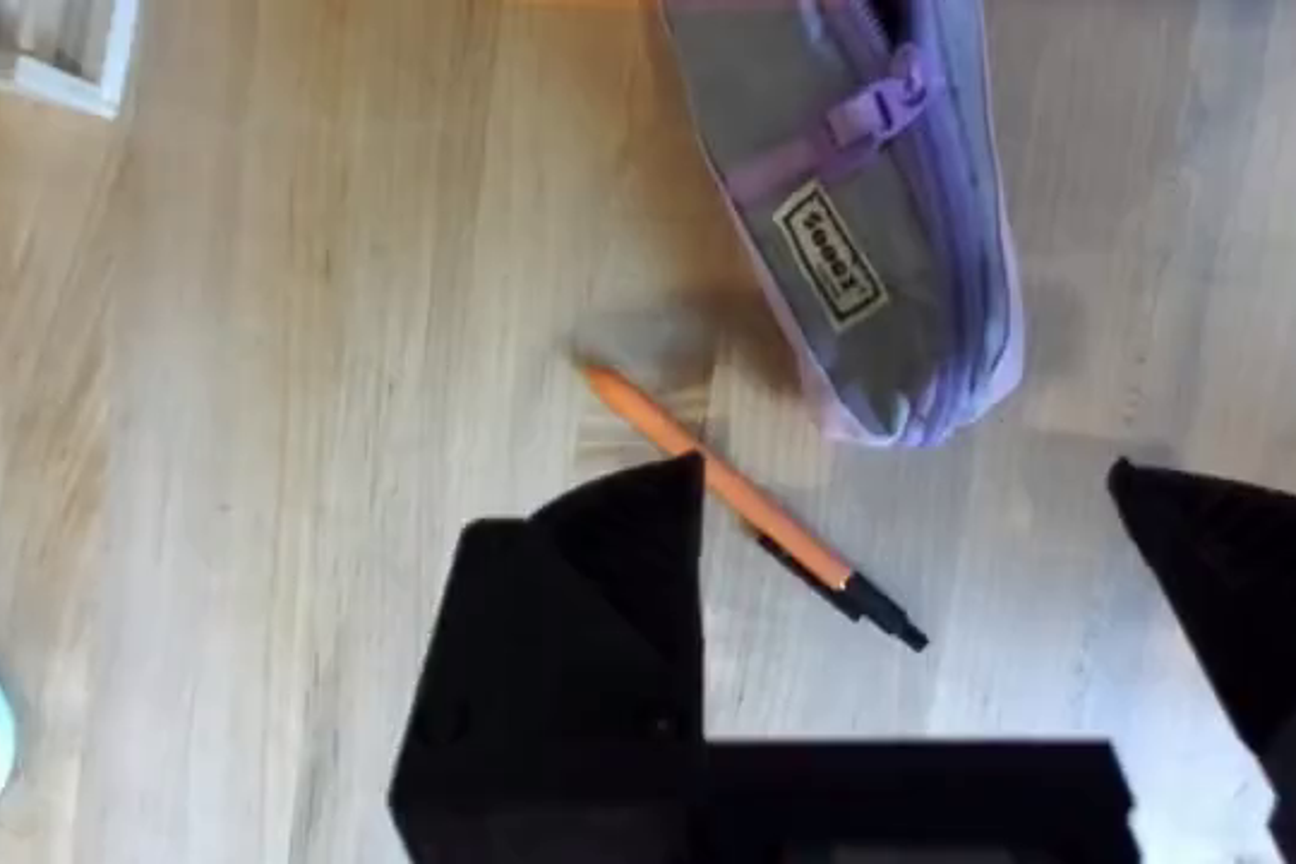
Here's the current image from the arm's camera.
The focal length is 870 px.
the small sewn label longest dimension:
4 centimetres
